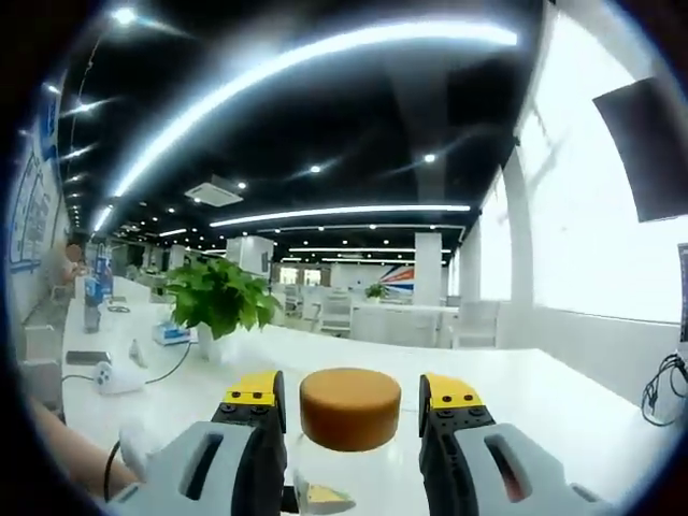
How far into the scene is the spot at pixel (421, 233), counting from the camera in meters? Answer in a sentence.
I'd estimate 5.13 m.
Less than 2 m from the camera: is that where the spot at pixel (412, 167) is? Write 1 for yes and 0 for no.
0
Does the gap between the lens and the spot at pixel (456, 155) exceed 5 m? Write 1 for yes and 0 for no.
0
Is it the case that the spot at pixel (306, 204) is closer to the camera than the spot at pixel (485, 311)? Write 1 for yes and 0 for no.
0
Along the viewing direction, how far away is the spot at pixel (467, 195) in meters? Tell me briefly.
3.53 m from the camera.
